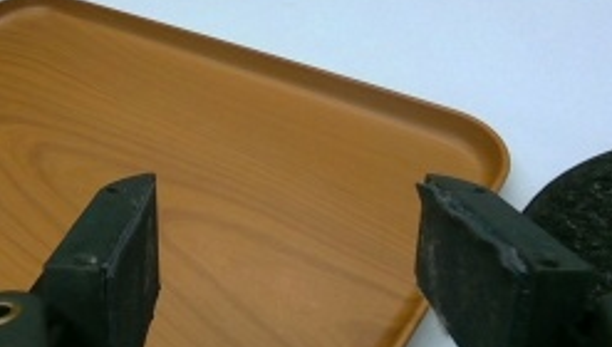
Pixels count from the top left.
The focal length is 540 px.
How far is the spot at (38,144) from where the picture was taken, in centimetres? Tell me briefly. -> The distance from the camera to the spot at (38,144) is 26.9 centimetres.
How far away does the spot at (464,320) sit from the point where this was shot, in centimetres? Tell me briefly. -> From where the picture was taken, the spot at (464,320) is about 8.9 centimetres away.
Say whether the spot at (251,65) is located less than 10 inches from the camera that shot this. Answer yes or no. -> No
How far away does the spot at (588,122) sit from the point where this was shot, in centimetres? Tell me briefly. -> From the viewpoint of this photo, the spot at (588,122) is 27.5 centimetres away.
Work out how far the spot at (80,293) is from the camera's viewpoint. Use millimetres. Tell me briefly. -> Along the camera's viewing axis, the spot at (80,293) is 67 millimetres out.
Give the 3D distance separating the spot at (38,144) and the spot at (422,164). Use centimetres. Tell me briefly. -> The 3D distance between the spot at (38,144) and the spot at (422,164) comes to 19.3 centimetres.
